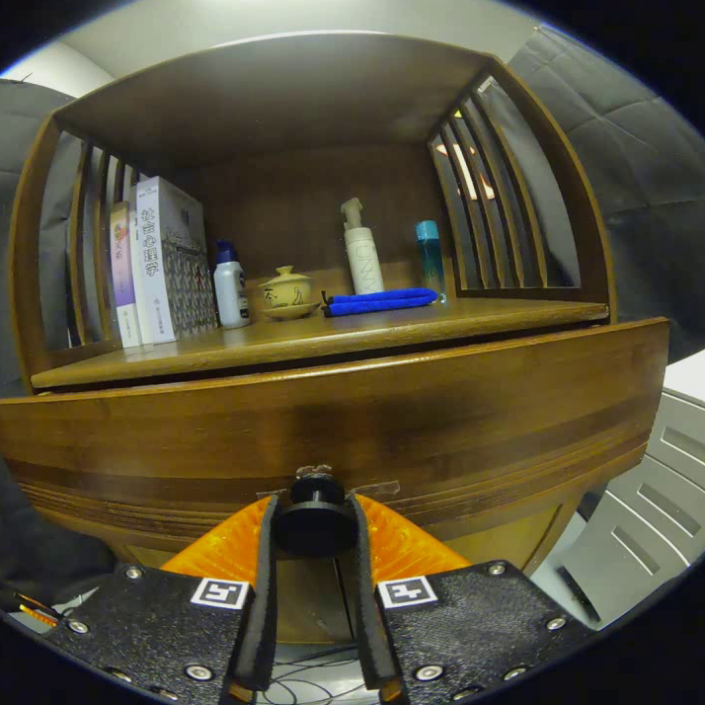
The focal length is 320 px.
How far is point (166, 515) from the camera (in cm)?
17.9
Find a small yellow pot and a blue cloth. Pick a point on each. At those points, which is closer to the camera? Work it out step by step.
Small yellow pot: pixel (283, 291), depth ≈ 43.6 cm
Blue cloth: pixel (415, 296), depth ≈ 39.3 cm
Comparison: 39.3 < 43.6
Answer: blue cloth
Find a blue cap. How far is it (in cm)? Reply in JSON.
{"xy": [226, 254], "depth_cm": 42.7}
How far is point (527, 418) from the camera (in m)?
0.15
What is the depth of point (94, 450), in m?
0.17
